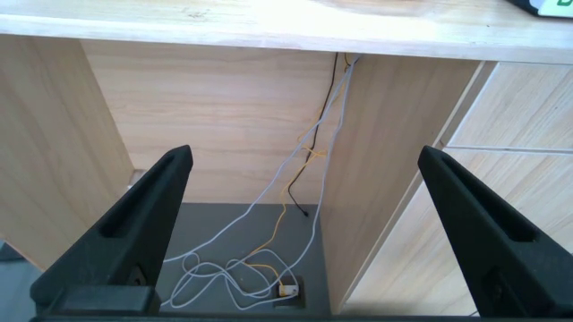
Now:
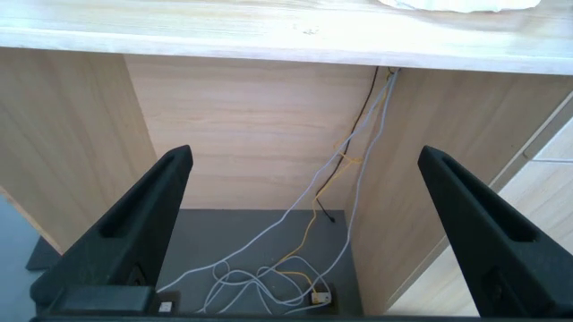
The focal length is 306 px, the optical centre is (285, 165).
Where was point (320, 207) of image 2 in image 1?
[293, 202]
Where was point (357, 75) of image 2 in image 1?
[318, 67]
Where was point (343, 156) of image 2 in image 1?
[310, 150]
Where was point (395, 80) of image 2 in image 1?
[351, 72]
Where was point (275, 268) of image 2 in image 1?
[244, 261]
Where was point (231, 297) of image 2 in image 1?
[198, 289]
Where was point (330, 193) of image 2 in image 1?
[302, 187]
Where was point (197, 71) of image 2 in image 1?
[157, 62]
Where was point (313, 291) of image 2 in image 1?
[280, 283]
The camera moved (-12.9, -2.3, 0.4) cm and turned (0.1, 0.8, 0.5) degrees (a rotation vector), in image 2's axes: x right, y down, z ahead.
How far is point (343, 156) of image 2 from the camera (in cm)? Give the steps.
Match in image 1: (310, 150)
Lens distortion: small
Without the rotation = (310, 150) rotated by (-0.1, -0.8, -0.5) degrees = (306, 150)
Shift in x = 306 - 343 = -37 px
Pixels from centre = 306 - 285 = 21 px
Depth = (focal length × move right - pixels from centre × move ahead) / shift = (306 × (-12.9) - 21 × 0.4) / (-37) = (-3947.4 - 8.4) / (-37) = -3955.8 / (-37) = 106.9 cm
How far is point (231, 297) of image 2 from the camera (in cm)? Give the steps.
Match in image 1: (198, 289)
Lens distortion: small
Without the rotation = (198, 289) rotated by (-0.1, -0.8, -0.5) degrees = (194, 291)
Shift in x = 194 - 231 = -37 px
Pixels from centre = 194 - 285 = -91 px
Depth = (focal length × move right - pixels from centre × move ahead) / shift = (306 × (-12.9) - (-91) × 0.4) / (-37) = (-3947.4 - (-36.4)) / (-37) = -3911 / (-37) = 105.7 cm
